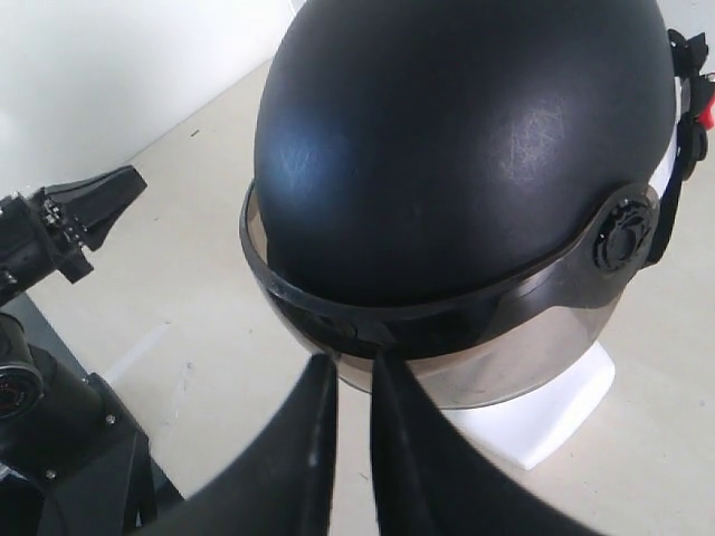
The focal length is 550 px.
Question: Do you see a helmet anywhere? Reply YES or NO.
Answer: YES

